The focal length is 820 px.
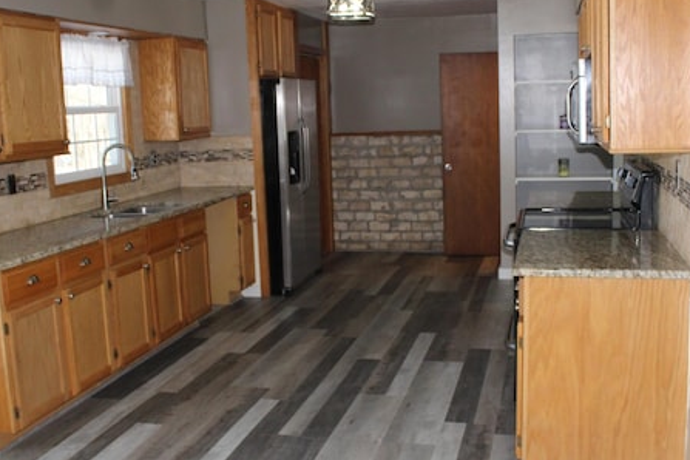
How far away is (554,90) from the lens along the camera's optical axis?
21.9 ft

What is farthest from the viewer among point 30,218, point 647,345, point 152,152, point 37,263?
point 152,152

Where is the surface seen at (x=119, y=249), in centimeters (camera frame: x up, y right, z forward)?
(-11, -128, 465)

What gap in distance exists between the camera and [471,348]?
5.17 metres

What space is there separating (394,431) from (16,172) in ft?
8.57

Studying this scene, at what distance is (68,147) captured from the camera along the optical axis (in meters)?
4.83

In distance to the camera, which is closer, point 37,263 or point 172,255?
point 37,263

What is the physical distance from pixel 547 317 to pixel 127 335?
2.60 m

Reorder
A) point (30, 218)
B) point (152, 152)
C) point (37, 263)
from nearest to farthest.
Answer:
point (37, 263)
point (30, 218)
point (152, 152)

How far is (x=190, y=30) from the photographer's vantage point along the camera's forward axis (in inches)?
246

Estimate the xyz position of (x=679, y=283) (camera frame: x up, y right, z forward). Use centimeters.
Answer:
(-19, 122, 302)

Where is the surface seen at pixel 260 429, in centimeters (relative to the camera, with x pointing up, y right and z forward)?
(-96, -41, 397)

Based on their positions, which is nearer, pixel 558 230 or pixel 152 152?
pixel 558 230

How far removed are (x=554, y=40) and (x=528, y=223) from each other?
2714 millimetres

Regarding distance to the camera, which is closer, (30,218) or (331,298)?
(30,218)

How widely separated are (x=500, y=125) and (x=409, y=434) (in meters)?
3.55

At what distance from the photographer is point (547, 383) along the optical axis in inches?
126

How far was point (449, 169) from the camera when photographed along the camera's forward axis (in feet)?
26.9

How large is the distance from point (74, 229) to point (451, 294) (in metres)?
3.18

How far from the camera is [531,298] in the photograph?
3169mm

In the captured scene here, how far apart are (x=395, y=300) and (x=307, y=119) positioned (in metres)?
1.75

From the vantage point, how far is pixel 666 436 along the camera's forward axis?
3108 millimetres

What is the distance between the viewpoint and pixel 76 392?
424 cm
